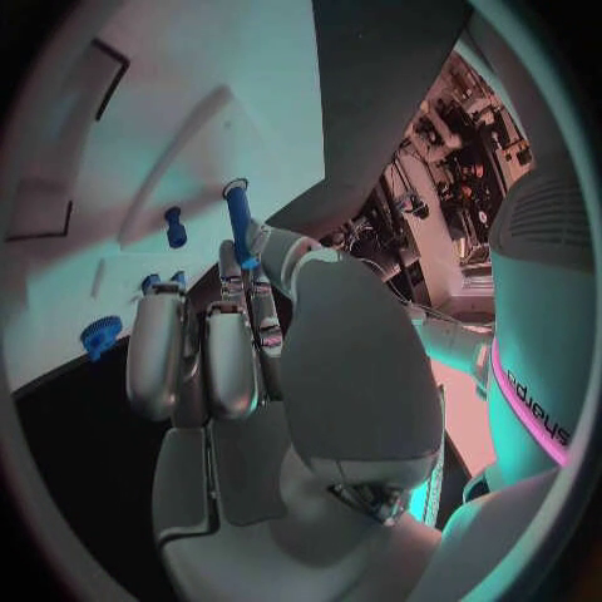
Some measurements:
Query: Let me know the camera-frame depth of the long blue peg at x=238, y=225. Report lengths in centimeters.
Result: 11.4 centimeters
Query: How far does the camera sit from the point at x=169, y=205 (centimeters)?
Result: 8.7 centimeters
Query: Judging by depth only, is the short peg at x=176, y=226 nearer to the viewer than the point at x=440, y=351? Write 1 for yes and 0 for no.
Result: 1
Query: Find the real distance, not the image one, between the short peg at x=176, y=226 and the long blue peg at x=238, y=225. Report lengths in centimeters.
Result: 4.5 centimeters
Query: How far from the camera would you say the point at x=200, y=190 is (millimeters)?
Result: 97 millimeters
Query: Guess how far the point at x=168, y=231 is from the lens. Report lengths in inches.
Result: 3.6 inches
